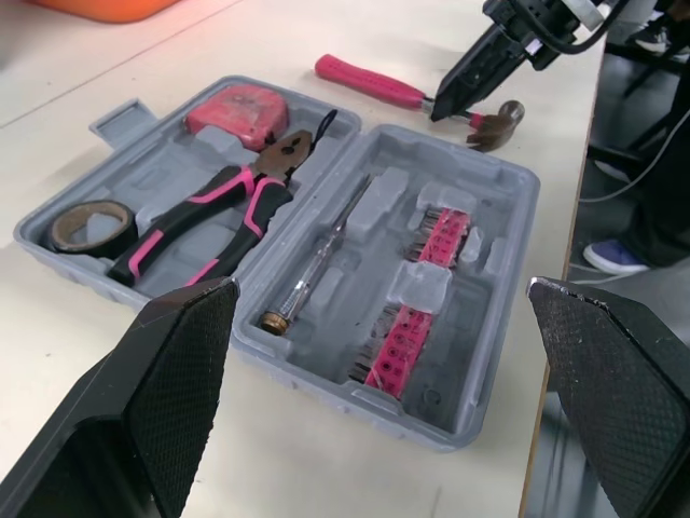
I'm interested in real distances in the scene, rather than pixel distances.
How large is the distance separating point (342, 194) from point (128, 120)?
149 mm

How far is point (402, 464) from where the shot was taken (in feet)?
0.584

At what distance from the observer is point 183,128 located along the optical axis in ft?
0.978

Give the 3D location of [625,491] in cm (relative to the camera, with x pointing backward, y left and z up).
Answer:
(-6.7, -4.5, -3.7)

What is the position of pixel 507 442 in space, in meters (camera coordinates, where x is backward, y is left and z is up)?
(-0.188, -0.072, -0.082)

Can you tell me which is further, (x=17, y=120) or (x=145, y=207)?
(x=17, y=120)

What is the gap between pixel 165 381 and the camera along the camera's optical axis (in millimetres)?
66

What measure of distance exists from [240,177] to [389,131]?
11.1 centimetres

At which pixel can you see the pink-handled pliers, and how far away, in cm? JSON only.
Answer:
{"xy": [196, 209], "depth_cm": 24.4}

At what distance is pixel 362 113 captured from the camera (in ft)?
1.136

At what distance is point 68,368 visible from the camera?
189mm

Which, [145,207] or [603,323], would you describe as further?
[145,207]

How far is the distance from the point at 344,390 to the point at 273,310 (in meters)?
0.055

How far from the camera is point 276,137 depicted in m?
0.305

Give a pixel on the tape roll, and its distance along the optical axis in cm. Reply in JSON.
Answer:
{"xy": [93, 225], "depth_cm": 23.6}

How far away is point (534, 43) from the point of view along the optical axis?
0.276m

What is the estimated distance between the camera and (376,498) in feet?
0.553

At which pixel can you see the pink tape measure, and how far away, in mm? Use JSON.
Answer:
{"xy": [238, 112], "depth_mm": 300}

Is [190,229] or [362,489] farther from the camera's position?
[190,229]

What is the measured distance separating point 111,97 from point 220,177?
5.87 inches
